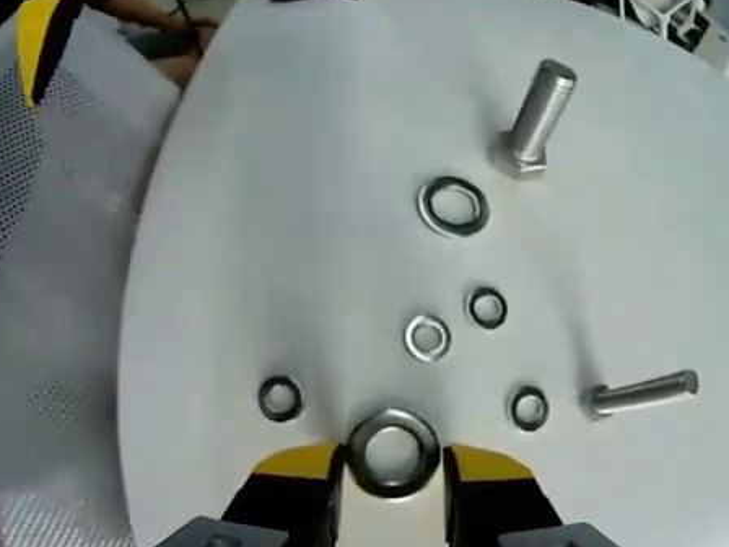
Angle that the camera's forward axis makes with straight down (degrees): 24
